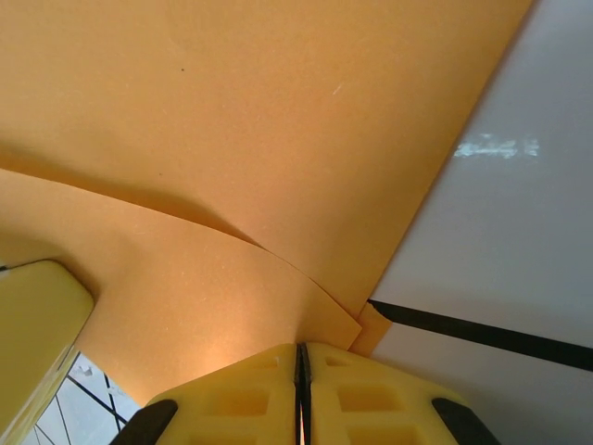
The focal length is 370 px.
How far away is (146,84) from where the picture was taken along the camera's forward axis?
10.1 cm

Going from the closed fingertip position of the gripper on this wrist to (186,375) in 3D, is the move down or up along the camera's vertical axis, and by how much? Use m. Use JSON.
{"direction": "down", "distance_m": 0.019}

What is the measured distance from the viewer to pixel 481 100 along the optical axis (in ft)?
0.186

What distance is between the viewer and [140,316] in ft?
0.452

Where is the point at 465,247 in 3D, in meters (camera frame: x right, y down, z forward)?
(0.030, 0.004, 0.064)

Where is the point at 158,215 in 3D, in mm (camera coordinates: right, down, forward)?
(-44, -3, 116)

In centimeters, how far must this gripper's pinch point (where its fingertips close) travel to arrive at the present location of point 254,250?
3.1

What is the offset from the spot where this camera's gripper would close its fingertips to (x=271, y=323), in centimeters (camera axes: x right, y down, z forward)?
(-0.9, -0.8, 0.7)

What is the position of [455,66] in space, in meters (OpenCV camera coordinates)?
(0.025, -0.025, 0.058)

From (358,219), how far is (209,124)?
45 millimetres

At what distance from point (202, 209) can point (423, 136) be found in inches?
2.52

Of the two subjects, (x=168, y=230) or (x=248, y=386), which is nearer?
(x=248, y=386)

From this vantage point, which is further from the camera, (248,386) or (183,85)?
(183,85)

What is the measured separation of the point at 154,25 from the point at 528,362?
11.0 cm

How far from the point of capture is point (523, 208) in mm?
57

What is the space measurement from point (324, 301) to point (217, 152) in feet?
0.152

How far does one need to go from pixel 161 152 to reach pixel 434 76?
0.077 m

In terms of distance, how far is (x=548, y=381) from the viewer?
61mm

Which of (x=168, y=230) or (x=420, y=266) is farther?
(x=168, y=230)

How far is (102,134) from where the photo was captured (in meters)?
0.117

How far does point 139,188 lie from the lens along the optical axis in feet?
0.386

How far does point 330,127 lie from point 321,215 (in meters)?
0.019

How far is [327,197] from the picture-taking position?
3.12 inches

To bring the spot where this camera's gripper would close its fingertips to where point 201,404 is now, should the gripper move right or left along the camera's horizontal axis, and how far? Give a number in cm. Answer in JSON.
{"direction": "left", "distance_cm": 1.8}

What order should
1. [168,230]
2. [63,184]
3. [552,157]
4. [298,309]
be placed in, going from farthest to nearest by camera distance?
[63,184] → [168,230] → [298,309] → [552,157]

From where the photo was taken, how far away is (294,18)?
70mm

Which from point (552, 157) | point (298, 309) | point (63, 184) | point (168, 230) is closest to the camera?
point (552, 157)
